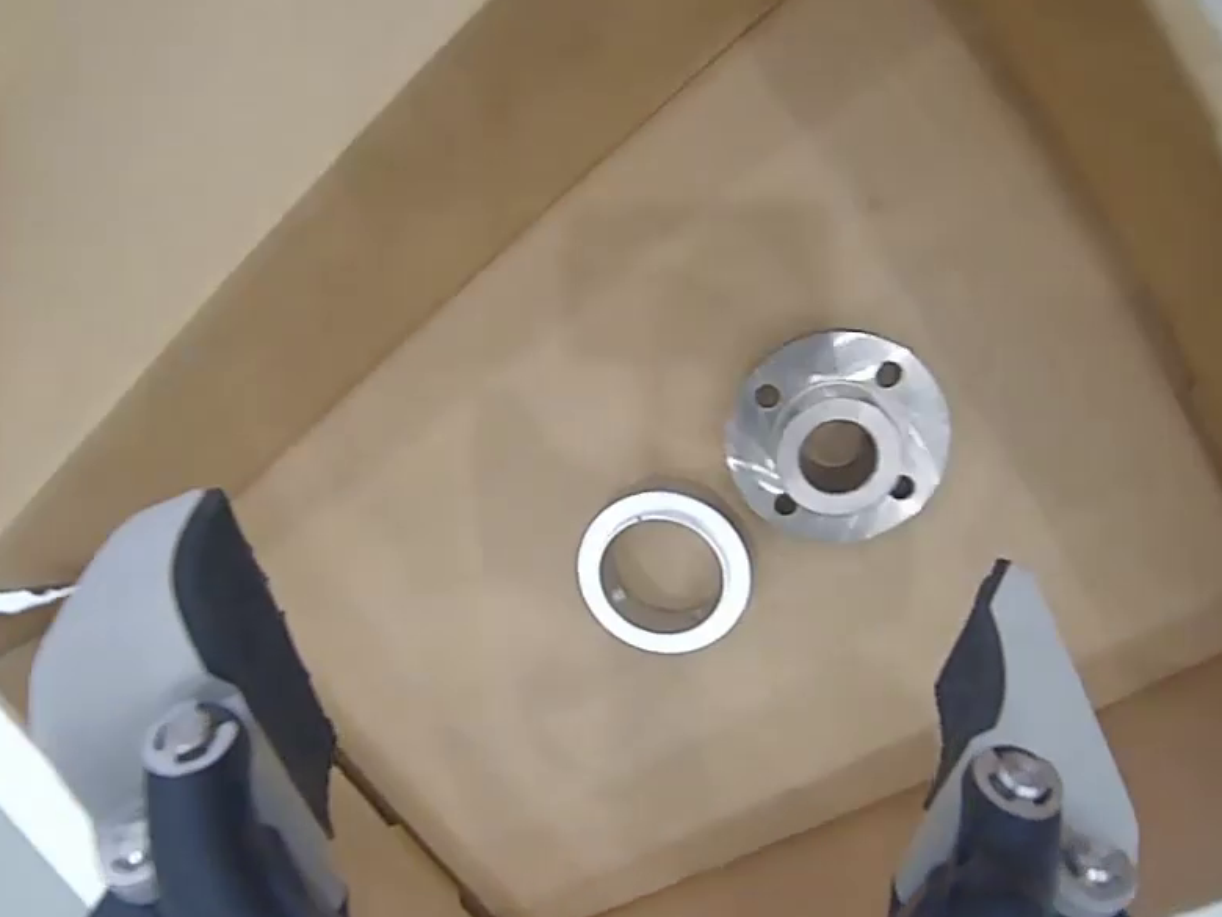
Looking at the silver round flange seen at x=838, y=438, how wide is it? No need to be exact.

The silver round flange seen at x=838, y=438 is approximately 2 inches in width.

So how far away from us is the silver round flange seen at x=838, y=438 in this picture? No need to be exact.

The z-distance from the camera to the silver round flange seen at x=838, y=438 is 8 inches.

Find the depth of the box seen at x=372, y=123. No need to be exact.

From where the picture was taken, the box seen at x=372, y=123 is about 6 inches away.

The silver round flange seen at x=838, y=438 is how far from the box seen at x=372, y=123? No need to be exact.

Measured point to point, the box seen at x=372, y=123 and the silver round flange seen at x=838, y=438 are 5 inches apart.

